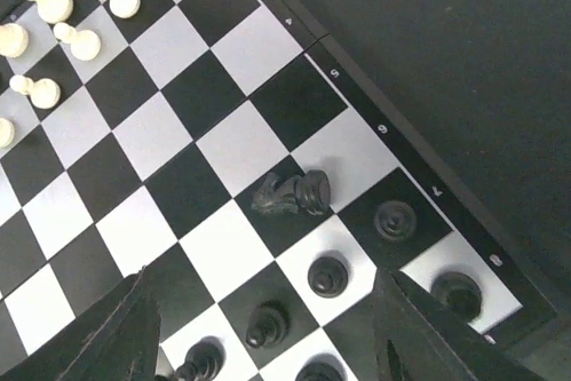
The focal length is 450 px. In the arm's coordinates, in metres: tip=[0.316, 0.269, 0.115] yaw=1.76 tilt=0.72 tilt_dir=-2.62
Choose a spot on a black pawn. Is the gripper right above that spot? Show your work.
Black pawn: at (328, 272)
Spot straight below the gripper: (320, 271)
Offset right in the picture ≈ 0.003 m
Offset up in the picture ≈ -0.001 m
Picture right, in the arm's axes = (cos(yaw), sin(yaw)) = (cos(1.76), sin(1.76)) = (-0.188, 0.982)
Picture up, in the arm's axes = (-sin(yaw), cos(yaw)) = (-0.982, -0.188)
Move = offset right × picture right + offset up × picture up = 0.003 × (-0.188, 0.982) + (-0.001) × (-0.982, -0.188) = (0.000, 0.003) m
Goal = tip + move = (0.316, 0.269) + (0.000, 0.003) = (0.316, 0.272) m
Length of the move = √(0.000² + 0.003²) = 0.003 m
Lined up (within 0.02 m)? 0.003 < 0.02, so yes
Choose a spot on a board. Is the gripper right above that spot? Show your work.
Board: at (222, 87)
Spot straight below the gripper: (320, 271)
Offset right in the picture ≈ -0.044 m
Offset up in the picture ≈ 0.080 m
Picture right, in the arm's axes = (cos(yaw), sin(yaw)) = (cos(1.76), sin(1.76)) = (-0.188, 0.982)
Picture up, in the arm's axes = (-sin(yaw), cos(yaw)) = (-0.982, -0.188)
Move = offset right × picture right + offset up × picture up = -0.044 × (-0.188, 0.982) + 0.080 × (-0.982, -0.188) = (-0.070, -0.058) m
Goal = tip + move = (0.316, 0.269) + (-0.070, -0.058) = (0.246, 0.211) m
Length of the move = √((-0.070)² + (-0.058)²) = 0.091 m
Lined up (within 0.02 m)? 0.091 ≥ 0.02, so no
